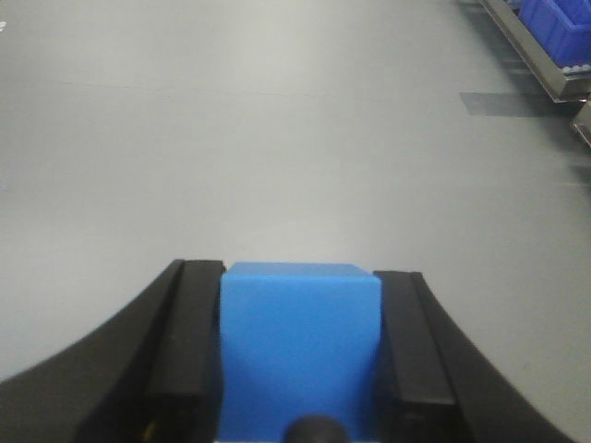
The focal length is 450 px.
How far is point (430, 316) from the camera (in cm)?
9.6
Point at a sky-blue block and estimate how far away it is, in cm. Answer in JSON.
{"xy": [301, 341], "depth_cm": 9.7}
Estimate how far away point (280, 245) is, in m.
1.288
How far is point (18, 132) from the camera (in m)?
1.516
